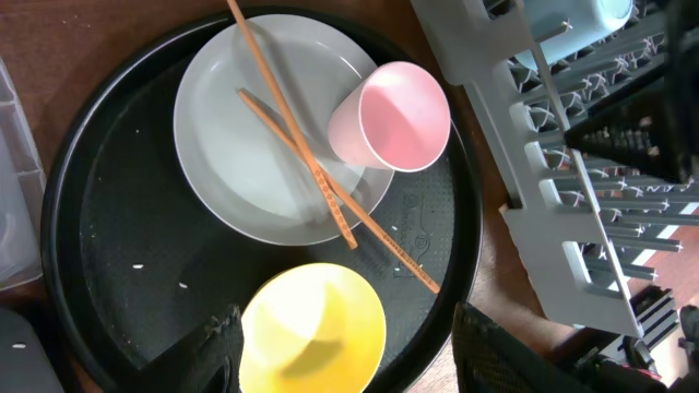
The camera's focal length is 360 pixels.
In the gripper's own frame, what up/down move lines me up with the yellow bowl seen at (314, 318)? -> down: 161 mm
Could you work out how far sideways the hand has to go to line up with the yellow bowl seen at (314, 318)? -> left: 31 mm
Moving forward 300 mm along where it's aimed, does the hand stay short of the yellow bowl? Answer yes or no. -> no
